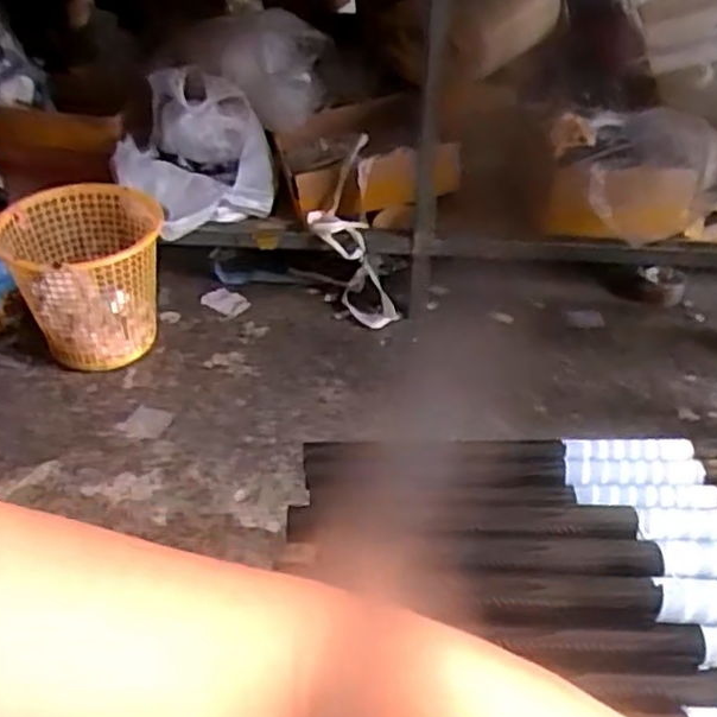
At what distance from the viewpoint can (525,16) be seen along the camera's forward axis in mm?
1794

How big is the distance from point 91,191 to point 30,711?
130.8cm

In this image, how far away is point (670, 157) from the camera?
56.36 inches

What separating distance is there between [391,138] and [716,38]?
2.272 feet

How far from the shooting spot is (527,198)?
5.121 feet

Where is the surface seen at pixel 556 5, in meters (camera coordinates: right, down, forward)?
(0.429, -0.768, 1.734)

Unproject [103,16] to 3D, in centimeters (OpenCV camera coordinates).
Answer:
(-57.6, -77.4, 179.0)

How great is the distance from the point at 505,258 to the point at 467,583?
1.17 m

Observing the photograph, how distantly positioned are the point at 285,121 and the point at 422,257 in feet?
1.39

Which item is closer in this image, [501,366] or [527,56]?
[501,366]

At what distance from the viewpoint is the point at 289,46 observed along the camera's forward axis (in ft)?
5.08

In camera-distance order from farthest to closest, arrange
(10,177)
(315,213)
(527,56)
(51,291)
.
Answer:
1. (527,56)
2. (10,177)
3. (315,213)
4. (51,291)

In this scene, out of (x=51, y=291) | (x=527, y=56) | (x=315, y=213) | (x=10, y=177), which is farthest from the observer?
(x=527, y=56)

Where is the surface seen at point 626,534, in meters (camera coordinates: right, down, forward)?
(0.151, 0.099, 0.446)

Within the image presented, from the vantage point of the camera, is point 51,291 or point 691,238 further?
point 691,238

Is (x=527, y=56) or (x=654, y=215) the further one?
(x=527, y=56)

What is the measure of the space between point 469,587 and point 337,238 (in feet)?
3.62

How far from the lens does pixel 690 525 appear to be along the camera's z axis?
45.1 centimetres

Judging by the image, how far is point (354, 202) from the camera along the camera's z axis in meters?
1.58

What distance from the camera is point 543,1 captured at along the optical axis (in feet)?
5.76

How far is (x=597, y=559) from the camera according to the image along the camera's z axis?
0.43 metres

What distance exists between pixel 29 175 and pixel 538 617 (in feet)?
5.00

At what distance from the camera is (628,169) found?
147.0 centimetres
